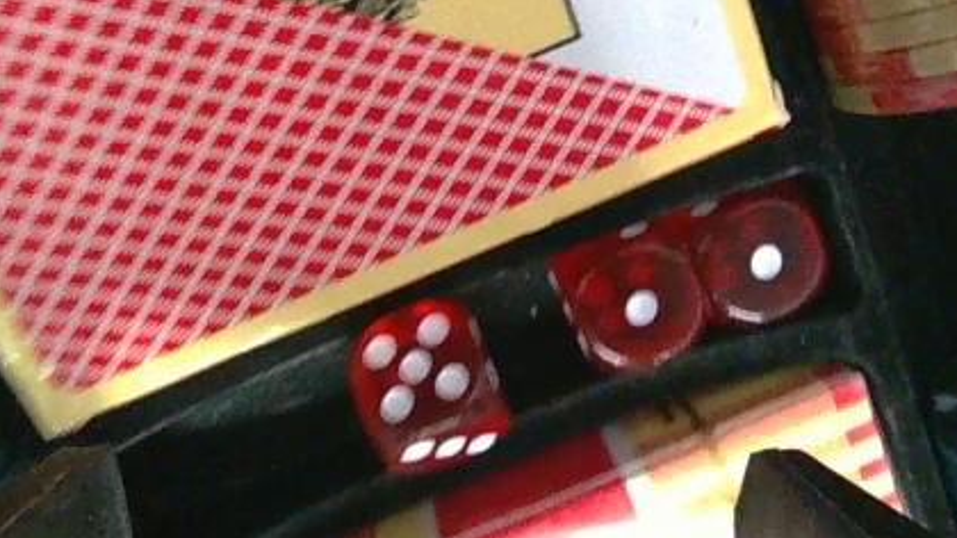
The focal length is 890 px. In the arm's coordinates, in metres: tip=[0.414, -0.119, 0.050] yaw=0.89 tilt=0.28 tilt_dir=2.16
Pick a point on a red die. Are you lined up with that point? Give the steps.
Red die: at (422, 375)
Where the gripper would land: (425, 459)
Error right in the picture ~ 0.000 m
Error up in the picture ~ 0.010 m
Picture right, in the arm's axes = (cos(yaw), sin(yaw)) = (cos(0.89), sin(0.89)) = (0.629, 0.777)
Picture up, in the arm's axes = (-sin(yaw), cos(yaw)) = (-0.777, 0.629)
Move = error right * picture right + error up * picture up = 0.000 * (0.629, 0.777) + 0.010 * (-0.777, 0.629) = (-0.008, 0.006) m
Goal = tip + move = (0.414, -0.119) + (-0.008, 0.006) = (0.406, -0.113) m
Distance to move = sqrt((-0.008)**2 + 0.006**2) = 0.010 m
Lined up (within 0.02 m)? 0.010 < 0.02, so yes
